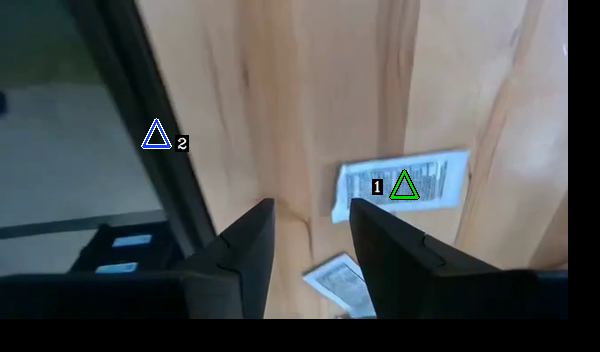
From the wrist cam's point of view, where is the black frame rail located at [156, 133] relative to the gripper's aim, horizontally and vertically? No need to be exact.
Left 65 mm; up 25 mm.
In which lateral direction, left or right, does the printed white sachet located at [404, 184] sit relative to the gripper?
Right.
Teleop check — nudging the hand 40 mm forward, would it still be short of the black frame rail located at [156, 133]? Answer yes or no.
No.
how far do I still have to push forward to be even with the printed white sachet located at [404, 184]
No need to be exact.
29 mm.
